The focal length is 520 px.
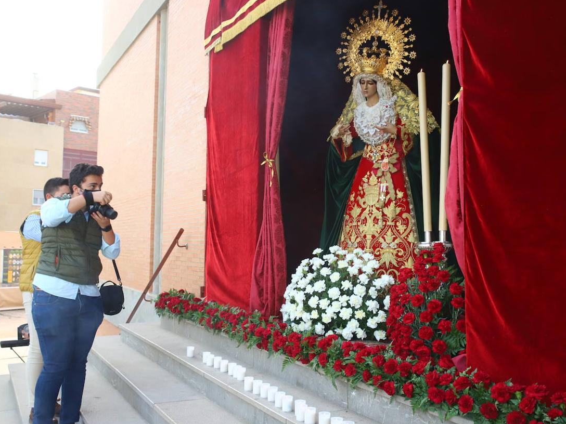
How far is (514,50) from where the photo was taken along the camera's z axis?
89.4 inches

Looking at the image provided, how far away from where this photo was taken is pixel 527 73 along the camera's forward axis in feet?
7.32

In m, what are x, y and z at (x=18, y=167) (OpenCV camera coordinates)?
(-12.69, -2.17, 25.42)

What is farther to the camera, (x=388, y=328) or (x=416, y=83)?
(x=416, y=83)

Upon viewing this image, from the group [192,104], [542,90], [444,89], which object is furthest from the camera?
[192,104]

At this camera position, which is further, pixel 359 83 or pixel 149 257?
pixel 149 257

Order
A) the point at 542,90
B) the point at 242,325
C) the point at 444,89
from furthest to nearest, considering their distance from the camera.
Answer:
the point at 242,325
the point at 444,89
the point at 542,90

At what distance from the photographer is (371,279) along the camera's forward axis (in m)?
3.74

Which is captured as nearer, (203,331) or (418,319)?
(418,319)

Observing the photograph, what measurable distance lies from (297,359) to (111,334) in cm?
782

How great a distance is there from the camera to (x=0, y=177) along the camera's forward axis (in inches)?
981

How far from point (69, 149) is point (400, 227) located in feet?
86.8

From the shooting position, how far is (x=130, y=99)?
10625 mm

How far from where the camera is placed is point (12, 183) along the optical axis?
2517 centimetres

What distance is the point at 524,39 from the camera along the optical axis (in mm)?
2241

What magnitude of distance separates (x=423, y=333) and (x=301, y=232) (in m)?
2.57

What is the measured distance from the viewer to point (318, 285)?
12.4 feet

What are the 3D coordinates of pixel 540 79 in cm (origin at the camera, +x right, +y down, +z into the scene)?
(110, -57, 219)

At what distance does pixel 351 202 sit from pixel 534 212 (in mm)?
2384

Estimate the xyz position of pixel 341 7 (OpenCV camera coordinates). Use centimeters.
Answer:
(56, -198, 500)

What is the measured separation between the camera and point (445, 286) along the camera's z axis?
301 centimetres

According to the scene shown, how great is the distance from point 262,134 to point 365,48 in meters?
1.18

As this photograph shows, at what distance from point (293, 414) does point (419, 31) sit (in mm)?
3461
